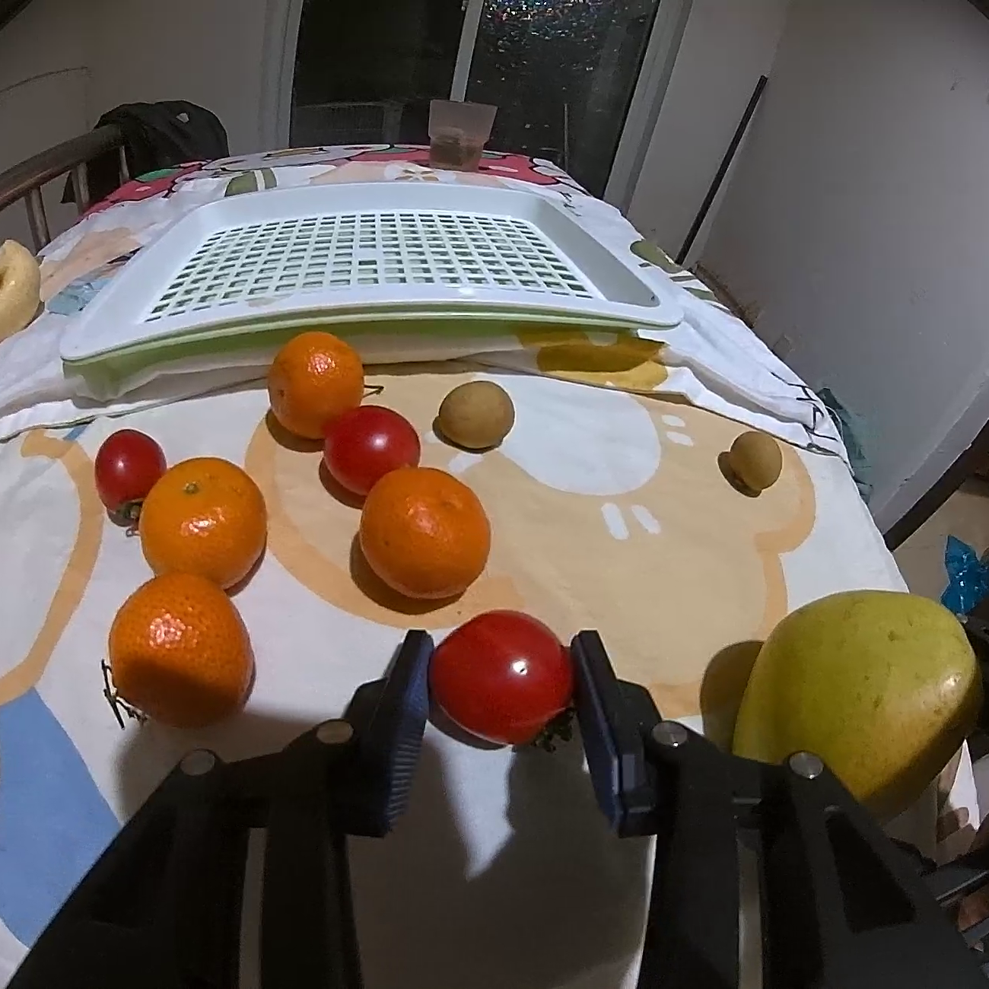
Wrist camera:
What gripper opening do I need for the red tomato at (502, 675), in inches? about 1.3 in
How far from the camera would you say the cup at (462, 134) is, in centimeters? about 44.2 cm
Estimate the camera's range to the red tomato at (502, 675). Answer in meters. about 0.100 m
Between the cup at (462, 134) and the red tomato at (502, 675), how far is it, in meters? about 0.634 m
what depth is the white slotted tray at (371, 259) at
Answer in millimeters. about 250 mm
